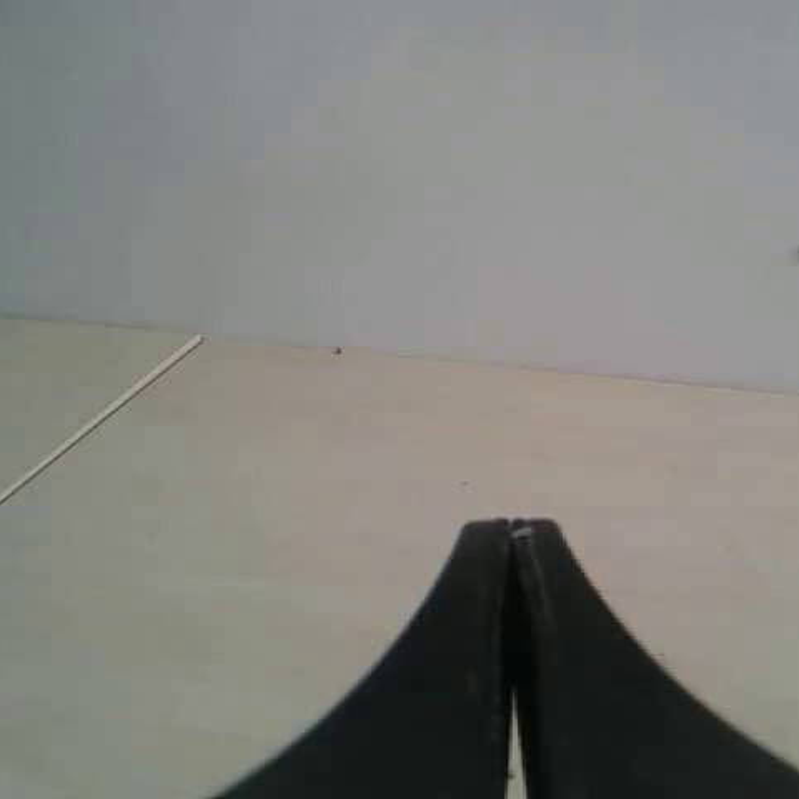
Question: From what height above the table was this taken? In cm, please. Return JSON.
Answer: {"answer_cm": 29.2}

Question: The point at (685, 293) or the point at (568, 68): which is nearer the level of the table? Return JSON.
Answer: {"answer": "point at (685, 293)"}

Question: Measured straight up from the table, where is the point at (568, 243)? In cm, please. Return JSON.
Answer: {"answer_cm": 11.7}

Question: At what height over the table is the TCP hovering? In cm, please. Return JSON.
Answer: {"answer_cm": 21.5}

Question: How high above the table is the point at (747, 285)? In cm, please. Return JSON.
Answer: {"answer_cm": 9.2}

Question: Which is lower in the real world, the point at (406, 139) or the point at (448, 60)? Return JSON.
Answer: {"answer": "point at (406, 139)"}

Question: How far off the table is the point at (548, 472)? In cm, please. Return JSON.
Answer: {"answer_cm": 0.0}

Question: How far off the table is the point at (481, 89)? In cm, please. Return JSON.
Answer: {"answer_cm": 23.1}

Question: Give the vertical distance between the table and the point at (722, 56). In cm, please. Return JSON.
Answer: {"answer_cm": 26.2}

